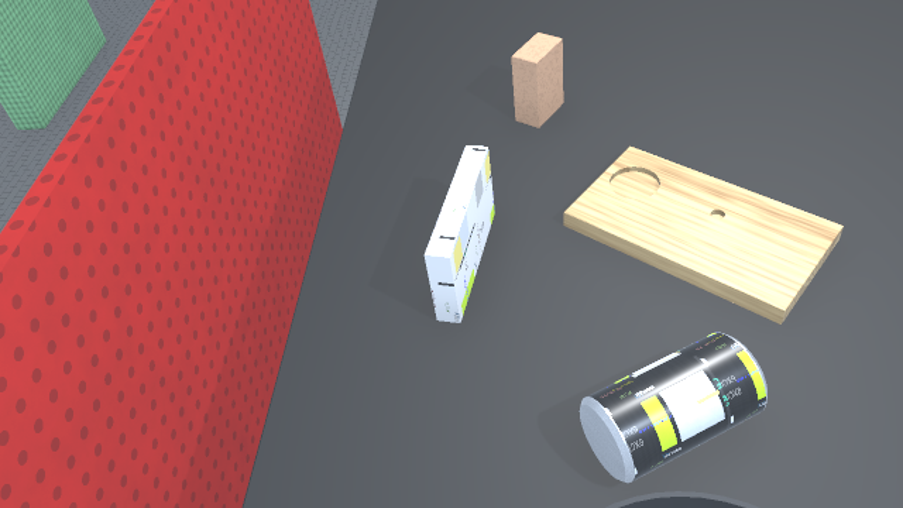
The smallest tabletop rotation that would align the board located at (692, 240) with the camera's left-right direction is 40 degrees.
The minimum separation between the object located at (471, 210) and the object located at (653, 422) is 14.7 cm.
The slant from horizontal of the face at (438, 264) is 90 degrees.
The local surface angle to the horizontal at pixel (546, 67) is 90 degrees.
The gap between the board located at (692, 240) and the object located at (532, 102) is 11.1 cm.
